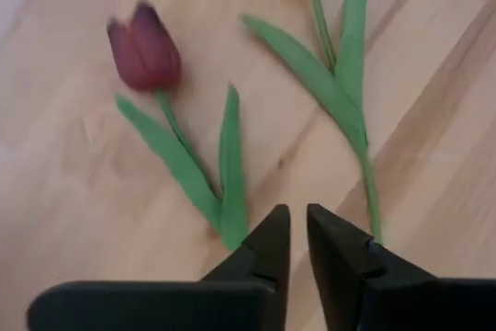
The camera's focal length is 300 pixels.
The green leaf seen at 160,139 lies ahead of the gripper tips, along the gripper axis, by 0.074 m.
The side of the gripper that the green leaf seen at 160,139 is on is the left.
